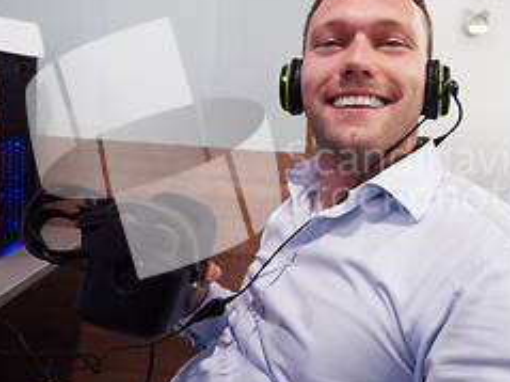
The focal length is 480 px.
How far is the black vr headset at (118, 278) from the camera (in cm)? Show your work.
Edges: (24, 208), (184, 317)
True size ≈ 25.1 cm
Size in the image = √((184 - 24)² + (317 - 208)²) = 194 px
Distance from the camera = focal length × true size / size in the image = 480 × 25.1 / 194 = 62.1 cm
